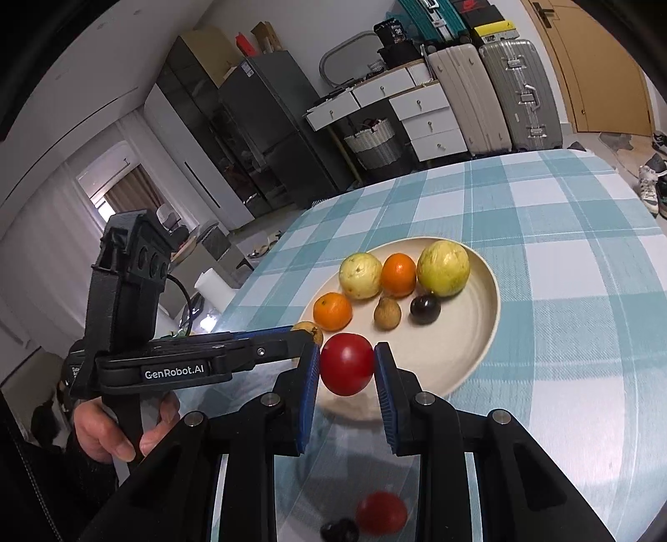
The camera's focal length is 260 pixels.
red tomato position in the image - x=347, y=368
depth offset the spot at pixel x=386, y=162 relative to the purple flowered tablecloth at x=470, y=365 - Can't see any purple flowered tablecloth.
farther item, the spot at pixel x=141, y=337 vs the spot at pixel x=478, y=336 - The spot at pixel x=478, y=336.
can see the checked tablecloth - Yep.
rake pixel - No rake in this image.
